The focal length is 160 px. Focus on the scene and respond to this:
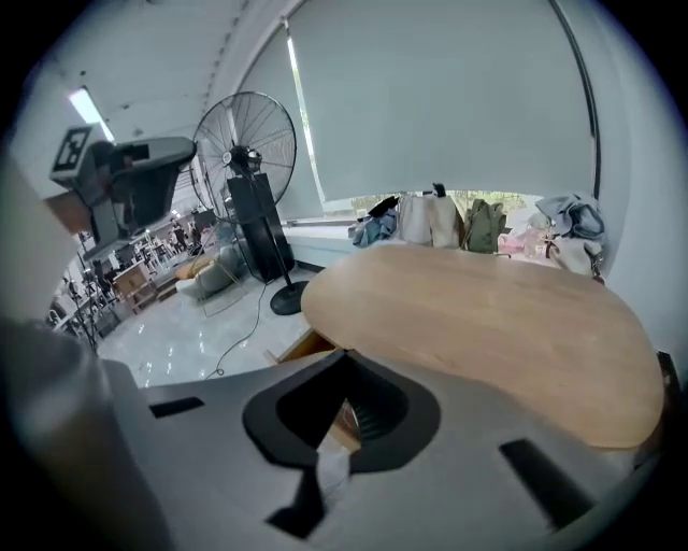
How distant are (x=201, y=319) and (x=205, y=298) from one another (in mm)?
451

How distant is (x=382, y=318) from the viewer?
1.071ft

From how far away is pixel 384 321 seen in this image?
0.316 metres

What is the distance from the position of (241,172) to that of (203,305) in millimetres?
1535

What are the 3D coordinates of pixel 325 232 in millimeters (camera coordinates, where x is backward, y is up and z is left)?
(-1379, 315, 169)

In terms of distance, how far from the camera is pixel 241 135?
70.5 cm

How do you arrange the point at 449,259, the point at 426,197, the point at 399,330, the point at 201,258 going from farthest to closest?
the point at 201,258, the point at 426,197, the point at 449,259, the point at 399,330

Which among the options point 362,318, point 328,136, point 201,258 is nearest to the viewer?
point 362,318

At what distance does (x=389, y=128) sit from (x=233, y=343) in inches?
66.79

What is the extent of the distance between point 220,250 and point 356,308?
208.5 centimetres

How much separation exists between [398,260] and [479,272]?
25.8 centimetres

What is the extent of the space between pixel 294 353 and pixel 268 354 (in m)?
0.061

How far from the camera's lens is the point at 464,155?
23.50 inches

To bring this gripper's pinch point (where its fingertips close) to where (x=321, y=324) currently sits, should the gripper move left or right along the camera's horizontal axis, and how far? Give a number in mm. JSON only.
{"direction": "left", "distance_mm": 43}

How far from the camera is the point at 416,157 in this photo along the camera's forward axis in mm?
755

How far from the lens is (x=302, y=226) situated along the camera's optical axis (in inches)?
76.65

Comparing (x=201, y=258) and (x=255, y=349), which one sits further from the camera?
(x=201, y=258)

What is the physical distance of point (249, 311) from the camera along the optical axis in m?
1.246

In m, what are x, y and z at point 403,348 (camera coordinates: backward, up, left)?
(-0.251, -0.135, -0.101)

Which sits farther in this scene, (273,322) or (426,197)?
(273,322)

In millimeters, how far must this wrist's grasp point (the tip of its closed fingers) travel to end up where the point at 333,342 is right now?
211

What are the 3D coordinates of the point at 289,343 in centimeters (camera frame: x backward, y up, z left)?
(-87.9, -44.3, 32.5)

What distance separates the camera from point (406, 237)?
0.792 meters

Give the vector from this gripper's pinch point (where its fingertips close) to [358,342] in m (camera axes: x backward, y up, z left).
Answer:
(-0.175, -0.083, -0.033)

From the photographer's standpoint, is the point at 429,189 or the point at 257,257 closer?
the point at 429,189

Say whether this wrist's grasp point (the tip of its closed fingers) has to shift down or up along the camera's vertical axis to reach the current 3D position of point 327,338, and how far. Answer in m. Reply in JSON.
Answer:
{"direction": "down", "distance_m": 0.087}

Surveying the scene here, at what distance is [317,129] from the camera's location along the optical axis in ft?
3.358
